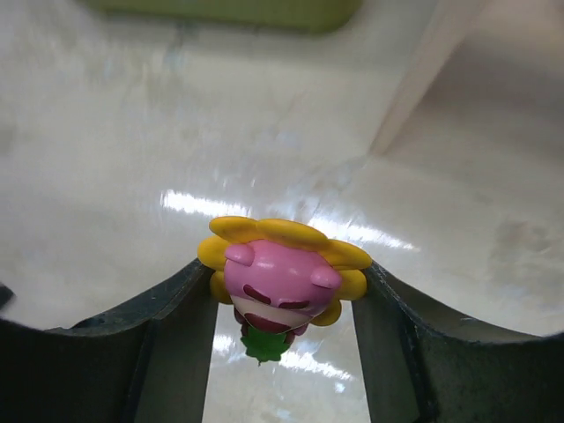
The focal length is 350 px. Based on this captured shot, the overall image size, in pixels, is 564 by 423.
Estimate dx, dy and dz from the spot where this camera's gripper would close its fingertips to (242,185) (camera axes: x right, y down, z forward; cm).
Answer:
(-4.7, -5.1, 21.6)

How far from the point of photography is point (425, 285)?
340mm

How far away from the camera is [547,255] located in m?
0.34

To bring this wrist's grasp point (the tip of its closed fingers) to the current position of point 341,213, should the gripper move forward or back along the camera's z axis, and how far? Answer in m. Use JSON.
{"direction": "forward", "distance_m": 0.206}

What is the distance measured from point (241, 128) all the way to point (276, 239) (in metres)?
0.29

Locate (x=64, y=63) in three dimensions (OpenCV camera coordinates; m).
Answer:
(-0.262, -0.178, 0.399)

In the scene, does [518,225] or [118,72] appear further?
[118,72]

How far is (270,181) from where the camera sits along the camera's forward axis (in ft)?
1.20

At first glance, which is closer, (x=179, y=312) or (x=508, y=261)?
(x=179, y=312)

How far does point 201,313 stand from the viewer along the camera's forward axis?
0.11m

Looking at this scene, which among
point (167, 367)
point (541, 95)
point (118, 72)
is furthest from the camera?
point (118, 72)

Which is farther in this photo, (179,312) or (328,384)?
(328,384)

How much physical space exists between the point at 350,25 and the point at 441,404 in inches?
15.88

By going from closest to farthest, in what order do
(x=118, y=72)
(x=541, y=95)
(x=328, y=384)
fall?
(x=328, y=384), (x=541, y=95), (x=118, y=72)

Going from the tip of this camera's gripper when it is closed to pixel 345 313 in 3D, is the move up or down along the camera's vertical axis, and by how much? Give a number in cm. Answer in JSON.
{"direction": "down", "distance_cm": 7.7}

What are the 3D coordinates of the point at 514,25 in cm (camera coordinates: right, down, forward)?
(24.2, -20.6, 36.9)

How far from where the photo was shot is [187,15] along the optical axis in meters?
0.37

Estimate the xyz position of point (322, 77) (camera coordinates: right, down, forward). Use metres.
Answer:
(0.036, -0.152, 0.376)

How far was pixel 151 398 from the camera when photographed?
0.235 ft

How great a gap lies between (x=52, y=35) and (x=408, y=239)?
1.536 feet

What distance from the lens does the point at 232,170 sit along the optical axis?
0.37 metres

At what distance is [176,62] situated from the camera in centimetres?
39.0

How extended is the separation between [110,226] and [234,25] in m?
0.26

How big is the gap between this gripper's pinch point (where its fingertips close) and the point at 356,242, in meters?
0.21

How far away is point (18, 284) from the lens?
0.37 meters

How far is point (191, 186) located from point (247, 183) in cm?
6.0
